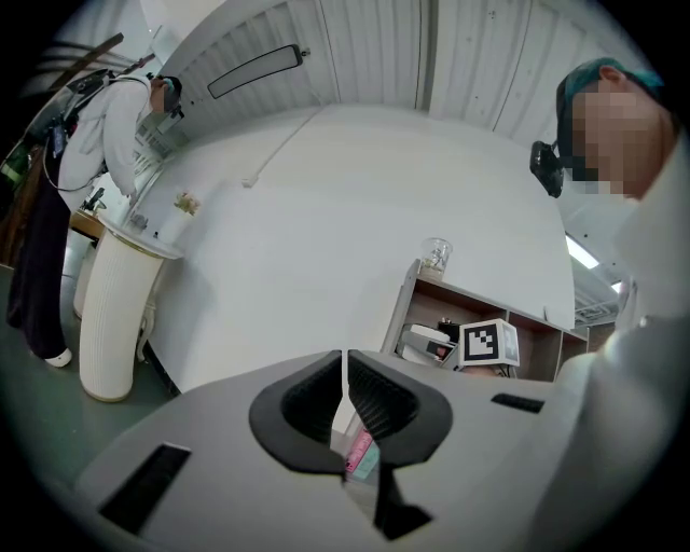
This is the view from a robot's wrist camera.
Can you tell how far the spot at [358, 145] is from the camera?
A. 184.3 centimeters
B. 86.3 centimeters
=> B
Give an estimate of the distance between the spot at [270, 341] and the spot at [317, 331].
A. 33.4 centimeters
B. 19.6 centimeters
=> B
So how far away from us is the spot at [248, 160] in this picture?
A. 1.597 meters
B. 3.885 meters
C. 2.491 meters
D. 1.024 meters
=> D
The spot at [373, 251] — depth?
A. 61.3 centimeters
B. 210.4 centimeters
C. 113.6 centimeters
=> A
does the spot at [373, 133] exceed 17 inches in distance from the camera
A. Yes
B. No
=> A
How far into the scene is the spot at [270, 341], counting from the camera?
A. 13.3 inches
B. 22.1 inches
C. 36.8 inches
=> B
